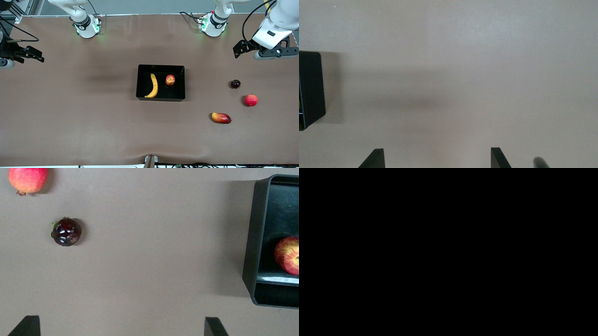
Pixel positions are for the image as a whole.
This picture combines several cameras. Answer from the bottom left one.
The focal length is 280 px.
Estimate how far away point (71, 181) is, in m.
0.61
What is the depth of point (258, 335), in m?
0.63
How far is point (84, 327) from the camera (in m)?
0.66
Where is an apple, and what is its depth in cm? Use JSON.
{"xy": [295, 255], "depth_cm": 52.8}
